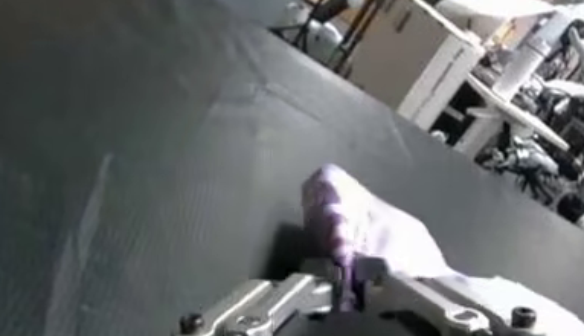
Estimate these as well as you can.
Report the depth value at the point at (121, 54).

Looks like 33.2 centimeters.

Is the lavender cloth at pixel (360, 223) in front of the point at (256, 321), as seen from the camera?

No

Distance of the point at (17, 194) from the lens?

It's about 19.5 centimeters away.

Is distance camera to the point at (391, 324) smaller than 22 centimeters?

Yes

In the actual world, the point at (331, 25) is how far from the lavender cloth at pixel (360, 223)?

Approximately 387.5 centimeters.

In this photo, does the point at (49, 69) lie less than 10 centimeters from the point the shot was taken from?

No

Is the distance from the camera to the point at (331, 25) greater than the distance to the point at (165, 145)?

Yes

